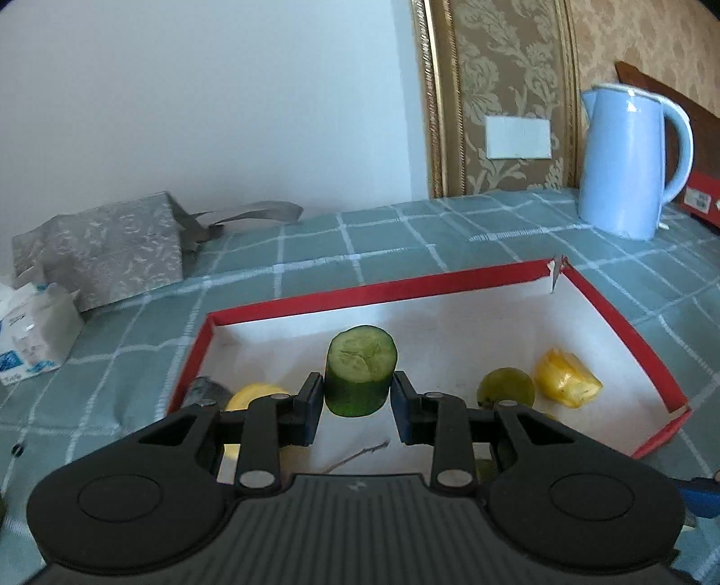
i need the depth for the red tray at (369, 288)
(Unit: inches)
~10.7 in
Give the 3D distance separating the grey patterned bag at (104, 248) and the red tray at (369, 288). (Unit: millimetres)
~350 mm
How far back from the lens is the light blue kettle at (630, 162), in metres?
~0.339 m
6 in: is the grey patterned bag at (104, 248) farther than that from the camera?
yes
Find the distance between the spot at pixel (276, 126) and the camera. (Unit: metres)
~0.589 m
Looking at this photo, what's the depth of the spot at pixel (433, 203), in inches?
~21.5 in
